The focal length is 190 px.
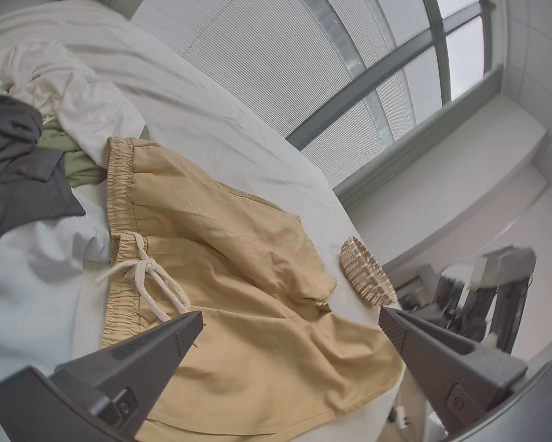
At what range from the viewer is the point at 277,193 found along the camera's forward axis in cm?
54.9

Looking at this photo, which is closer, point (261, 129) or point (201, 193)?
point (201, 193)

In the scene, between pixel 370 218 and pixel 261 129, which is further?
pixel 370 218

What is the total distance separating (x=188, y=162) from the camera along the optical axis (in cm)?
26.2

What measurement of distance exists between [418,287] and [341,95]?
2.20 m

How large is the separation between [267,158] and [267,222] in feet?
1.20

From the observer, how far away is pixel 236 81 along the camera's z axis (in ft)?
3.20

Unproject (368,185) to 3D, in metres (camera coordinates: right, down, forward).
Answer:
(0.951, -0.367, 1.809)

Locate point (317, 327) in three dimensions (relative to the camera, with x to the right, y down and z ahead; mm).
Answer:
(72, 191, 307)

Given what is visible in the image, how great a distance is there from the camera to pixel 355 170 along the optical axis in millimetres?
1779

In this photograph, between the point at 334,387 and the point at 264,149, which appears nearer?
the point at 334,387

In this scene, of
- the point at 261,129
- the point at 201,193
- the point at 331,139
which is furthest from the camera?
the point at 331,139

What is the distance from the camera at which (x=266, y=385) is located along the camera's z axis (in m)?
0.19

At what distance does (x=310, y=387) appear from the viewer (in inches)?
8.67

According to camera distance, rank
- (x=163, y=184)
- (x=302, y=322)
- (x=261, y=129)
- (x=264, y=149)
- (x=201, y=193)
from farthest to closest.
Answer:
(x=261, y=129)
(x=264, y=149)
(x=302, y=322)
(x=201, y=193)
(x=163, y=184)

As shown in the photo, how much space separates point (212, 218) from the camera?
206 millimetres

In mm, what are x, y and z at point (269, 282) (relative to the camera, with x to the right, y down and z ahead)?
(-10, 85, 257)

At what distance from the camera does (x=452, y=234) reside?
177.7cm

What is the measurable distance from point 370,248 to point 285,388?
1.91 m

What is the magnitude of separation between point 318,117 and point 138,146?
4.527ft

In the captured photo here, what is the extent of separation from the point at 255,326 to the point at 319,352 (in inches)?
4.61

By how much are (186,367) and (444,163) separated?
2.40 m

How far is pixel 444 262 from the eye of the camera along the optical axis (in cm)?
178.0
